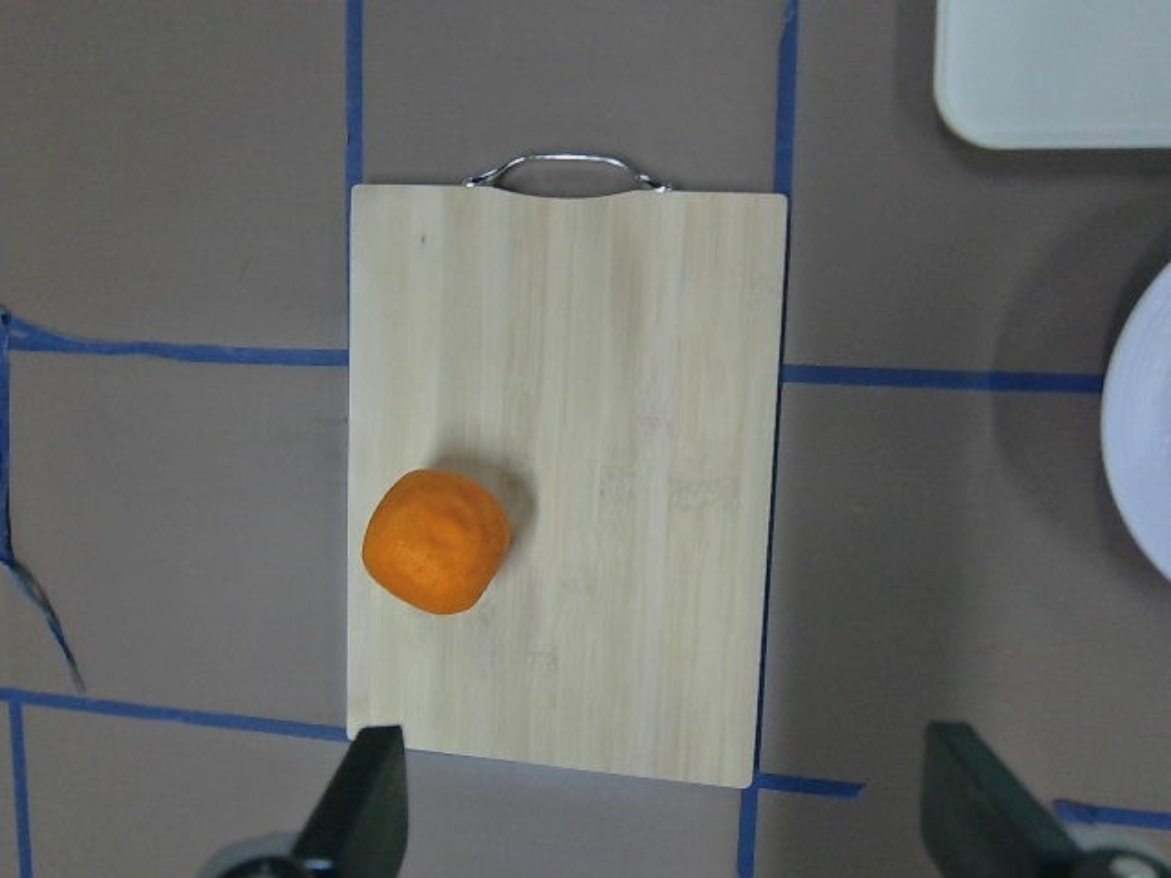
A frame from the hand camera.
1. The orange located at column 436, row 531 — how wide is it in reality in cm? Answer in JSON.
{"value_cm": 6.9}
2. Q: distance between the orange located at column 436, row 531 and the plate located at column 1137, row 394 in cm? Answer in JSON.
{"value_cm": 34.9}
